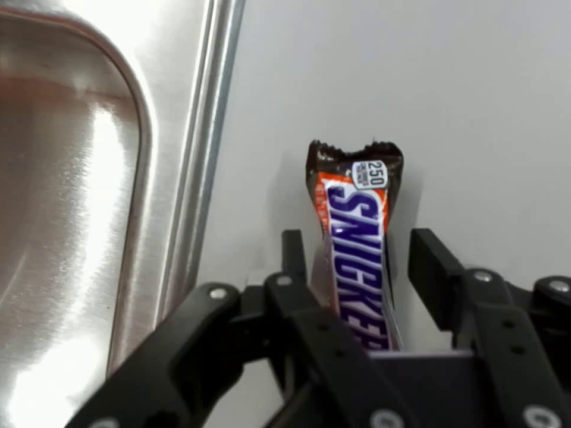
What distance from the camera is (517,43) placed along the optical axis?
18.3 centimetres

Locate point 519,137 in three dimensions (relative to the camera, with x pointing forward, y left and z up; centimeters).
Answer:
(19.0, -10.1, 3.3)

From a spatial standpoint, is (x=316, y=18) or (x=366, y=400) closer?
(x=366, y=400)

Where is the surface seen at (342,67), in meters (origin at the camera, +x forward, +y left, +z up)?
(0.192, -0.025, 0.064)

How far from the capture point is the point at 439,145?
19.4cm

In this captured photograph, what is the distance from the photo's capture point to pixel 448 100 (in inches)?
7.44

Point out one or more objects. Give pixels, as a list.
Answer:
- steel sink (172, 119)

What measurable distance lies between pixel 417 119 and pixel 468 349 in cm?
12.4

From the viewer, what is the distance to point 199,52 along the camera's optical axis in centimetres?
18.3

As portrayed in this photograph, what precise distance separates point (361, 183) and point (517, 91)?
81 millimetres

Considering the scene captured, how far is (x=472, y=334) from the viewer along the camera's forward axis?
9.5 cm

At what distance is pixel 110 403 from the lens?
81mm

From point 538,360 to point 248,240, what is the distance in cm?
14.1

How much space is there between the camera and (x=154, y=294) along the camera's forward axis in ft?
0.656

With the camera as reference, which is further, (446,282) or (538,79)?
(538,79)

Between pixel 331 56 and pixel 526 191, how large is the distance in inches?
4.08

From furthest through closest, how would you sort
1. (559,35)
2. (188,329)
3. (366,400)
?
(559,35) > (188,329) > (366,400)

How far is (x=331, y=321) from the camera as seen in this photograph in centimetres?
10.1
